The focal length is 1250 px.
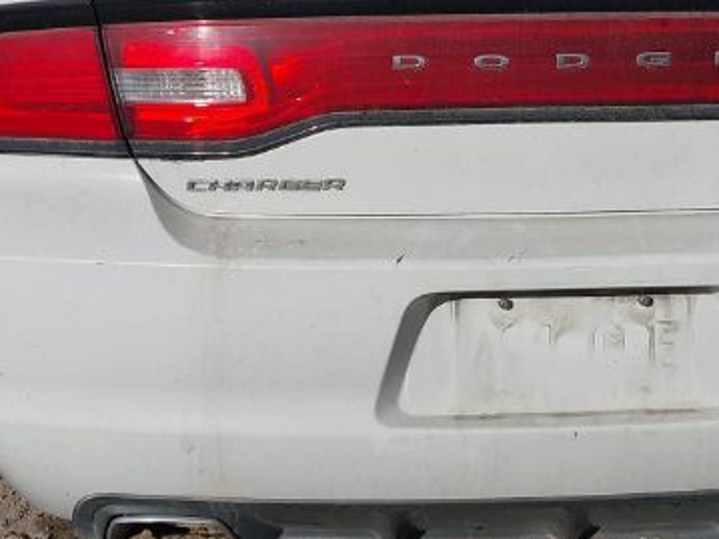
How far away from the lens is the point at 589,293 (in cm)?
175

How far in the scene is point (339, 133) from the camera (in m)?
1.74

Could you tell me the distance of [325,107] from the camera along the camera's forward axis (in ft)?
5.70

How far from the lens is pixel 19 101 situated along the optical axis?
72.1 inches

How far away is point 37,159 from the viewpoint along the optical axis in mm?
1828

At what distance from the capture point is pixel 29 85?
1.82m

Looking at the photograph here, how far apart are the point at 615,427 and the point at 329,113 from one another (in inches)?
23.9

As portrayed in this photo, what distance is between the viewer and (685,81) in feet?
5.57

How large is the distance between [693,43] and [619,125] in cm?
16

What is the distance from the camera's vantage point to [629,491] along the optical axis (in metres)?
1.84

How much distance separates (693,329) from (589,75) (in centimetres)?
40

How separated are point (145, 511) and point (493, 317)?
61cm

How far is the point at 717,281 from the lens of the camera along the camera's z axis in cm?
171

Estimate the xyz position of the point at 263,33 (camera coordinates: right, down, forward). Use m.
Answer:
(-0.13, -0.33, 1.73)

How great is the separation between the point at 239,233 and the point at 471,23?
0.44m

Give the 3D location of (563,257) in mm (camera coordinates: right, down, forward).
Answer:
(284, -16, 1722)

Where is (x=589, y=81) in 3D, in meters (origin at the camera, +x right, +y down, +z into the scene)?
(0.32, -0.26, 1.70)

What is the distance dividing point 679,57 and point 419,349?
1.81 feet
